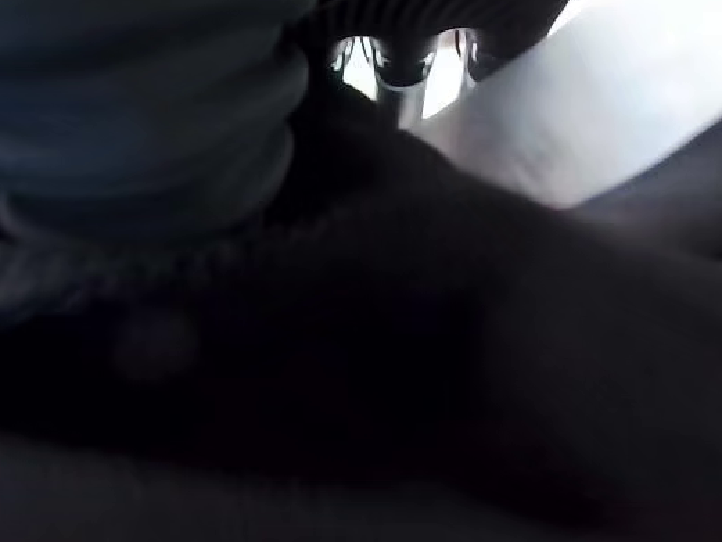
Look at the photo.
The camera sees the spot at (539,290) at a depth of 72 millimeters.
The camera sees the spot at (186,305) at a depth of 59 millimeters.
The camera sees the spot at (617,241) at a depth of 79 millimeters.
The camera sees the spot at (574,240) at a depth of 76 millimeters.
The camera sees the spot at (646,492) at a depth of 62 millimeters.
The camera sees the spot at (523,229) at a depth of 76 millimeters.
